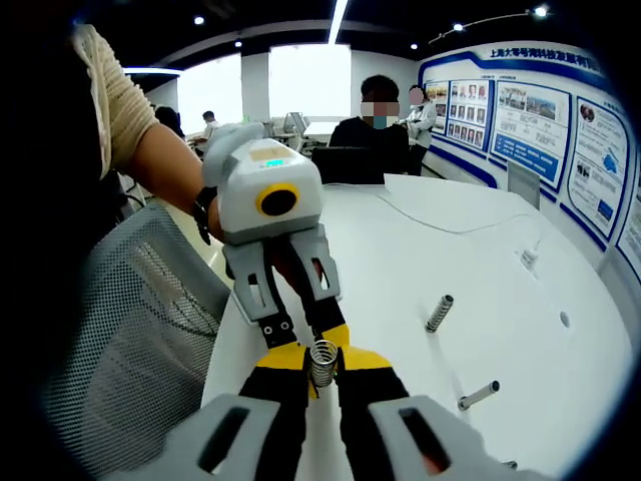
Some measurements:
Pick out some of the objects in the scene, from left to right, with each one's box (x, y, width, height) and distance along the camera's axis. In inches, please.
- gray mesh chair: [262, 121, 13, 17], 148.4 in
- gray mesh chair: [282, 112, 20, 21], 146.5 in
- gray mesh chair: [287, 112, 35, 44], 79.7 in
- black laptop: [311, 146, 74, 38], 21.9 in
- blue white wall poster: [426, 81, 23, 53], 105.3 in
- blue white wall poster: [446, 80, 44, 69], 80.3 in

